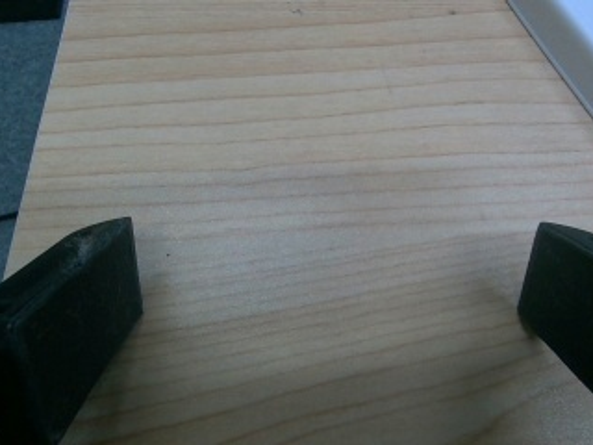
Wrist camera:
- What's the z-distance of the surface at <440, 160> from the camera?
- 4.5 in
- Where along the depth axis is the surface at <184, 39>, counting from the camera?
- 5.2 in
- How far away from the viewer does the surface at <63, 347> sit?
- 2.4 in
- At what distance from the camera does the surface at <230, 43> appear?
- 5.2 in
